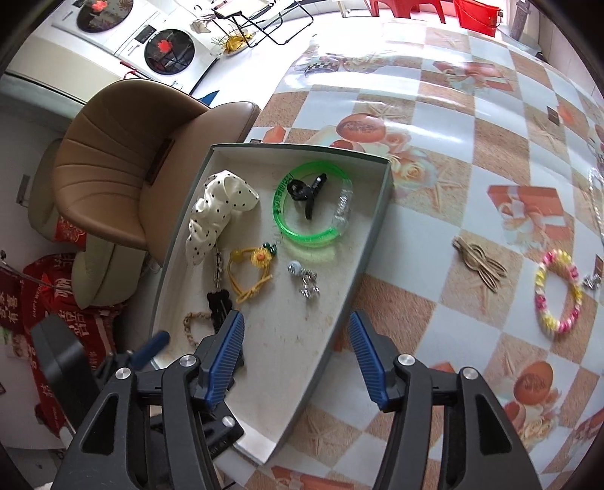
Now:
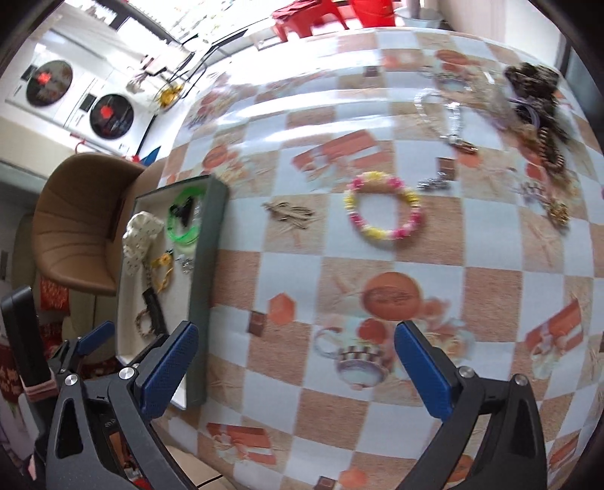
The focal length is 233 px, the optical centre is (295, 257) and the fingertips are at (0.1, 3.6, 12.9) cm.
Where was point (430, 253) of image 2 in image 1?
[569, 350]
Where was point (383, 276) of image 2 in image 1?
[537, 364]
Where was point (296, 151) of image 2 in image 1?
[493, 178]
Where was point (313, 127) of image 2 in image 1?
[506, 155]
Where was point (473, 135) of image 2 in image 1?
out of view
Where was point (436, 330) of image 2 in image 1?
[544, 415]
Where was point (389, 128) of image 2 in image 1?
[572, 200]
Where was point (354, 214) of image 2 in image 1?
[541, 294]
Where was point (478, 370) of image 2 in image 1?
out of view
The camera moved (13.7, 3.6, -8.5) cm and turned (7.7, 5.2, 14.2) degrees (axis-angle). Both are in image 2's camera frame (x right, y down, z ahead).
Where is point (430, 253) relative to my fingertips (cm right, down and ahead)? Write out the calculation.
Match in image 1: (569, 350)
Lens distortion: too large to triangulate
Depth by eye ≈ 17.5 cm
Right of the camera ≈ 11.5 cm
Down from the camera ≈ -0.3 cm
Offset = (right, down, depth) − fingertips = (11.5, -0.3, 17.5) − (0.1, 3.6, 12.9) = (11.4, -3.9, 4.6) cm
Between the fingers? no
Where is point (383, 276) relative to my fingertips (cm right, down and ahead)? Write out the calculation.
Match in image 1: (537, 364)
Lens distortion: too large to triangulate
Depth by eye ≈ 18.9 cm
Right of the camera ≈ 7.5 cm
Down from the camera ≈ 1.6 cm
Offset = (right, down, depth) − fingertips = (7.5, 1.6, 18.9) − (0.1, 3.6, 12.9) = (7.4, -2.0, 6.0) cm
Between the fingers? no
